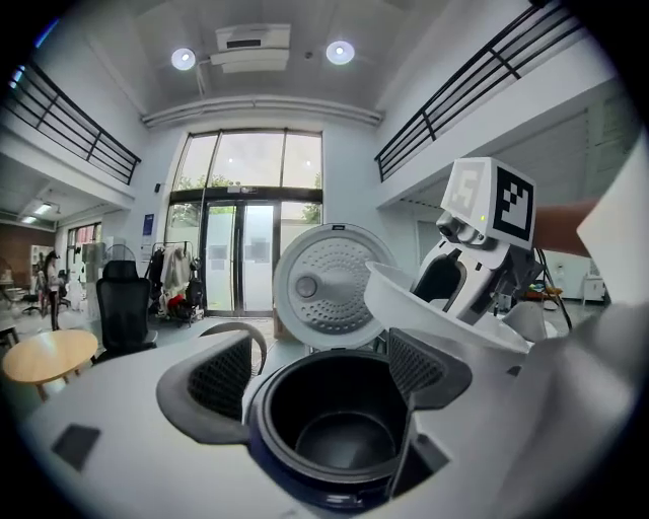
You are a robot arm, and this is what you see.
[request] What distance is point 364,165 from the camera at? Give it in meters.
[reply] 3.822
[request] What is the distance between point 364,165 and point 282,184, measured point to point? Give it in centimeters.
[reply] 227.2
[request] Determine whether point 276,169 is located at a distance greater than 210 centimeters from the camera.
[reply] Yes.
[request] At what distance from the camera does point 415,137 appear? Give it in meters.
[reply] 2.428
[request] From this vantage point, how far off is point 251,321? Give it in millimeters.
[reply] 3050
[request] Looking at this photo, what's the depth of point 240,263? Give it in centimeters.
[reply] 332.9
